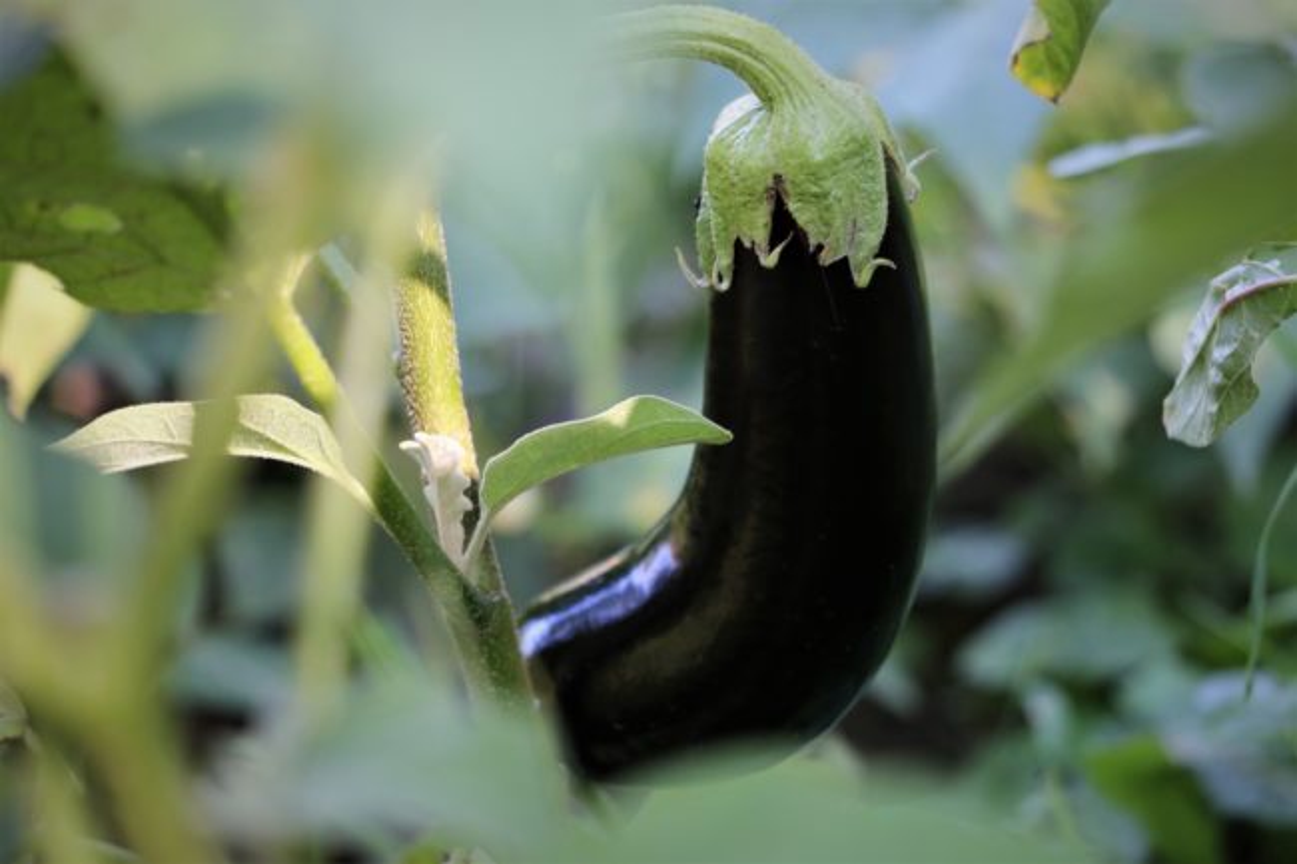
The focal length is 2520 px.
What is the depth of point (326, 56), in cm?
42.3
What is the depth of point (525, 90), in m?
0.41
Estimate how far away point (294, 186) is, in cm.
44.0
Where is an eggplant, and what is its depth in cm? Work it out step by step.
Location: (765, 523)
Edges: (627, 775), (896, 170)
Size in the image = √((896 - 627)² + (775 - 170)²) = 662 px
Real size ≈ 18.7 cm
Distance = focal length × real size / size in the image = 2520 × 18.7 / 662 = 71.2 cm
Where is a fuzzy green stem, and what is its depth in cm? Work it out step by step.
Location: (451, 420)
Edges: (420, 220), (511, 703)
Size in the image = √((511 - 420)² + (703 - 220)²) = 491 px
Real size ≈ 13.0 cm
Distance = focal length × real size / size in the image = 2520 × 13.0 / 491 = 66.7 cm
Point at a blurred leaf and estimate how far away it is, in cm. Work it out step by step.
Location: (248, 437)
Edges: (56, 441), (336, 441)
Size in the image = 336 - 56 = 280 px
Real size ≈ 6.9 cm
Distance = focal length × real size / size in the image = 2520 × 6.9 / 280 = 62.1 cm
